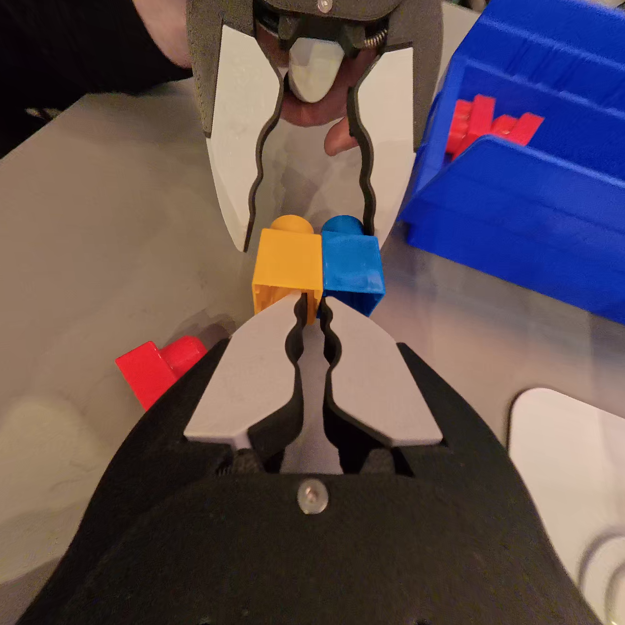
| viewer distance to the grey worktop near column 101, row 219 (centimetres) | 20.1 |
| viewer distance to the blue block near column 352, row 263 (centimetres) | 13.2 |
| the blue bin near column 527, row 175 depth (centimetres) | 13.7 |
